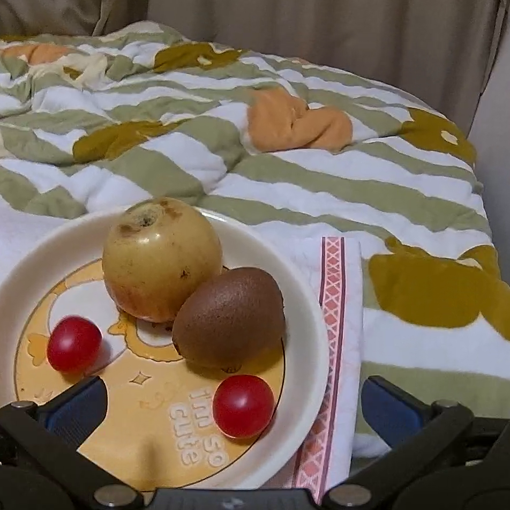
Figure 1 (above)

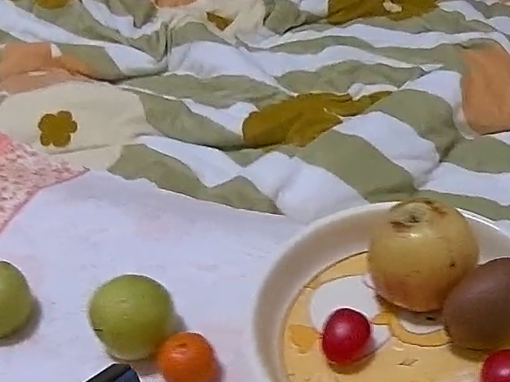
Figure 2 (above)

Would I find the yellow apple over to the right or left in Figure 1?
Left.

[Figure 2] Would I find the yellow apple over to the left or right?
Right.

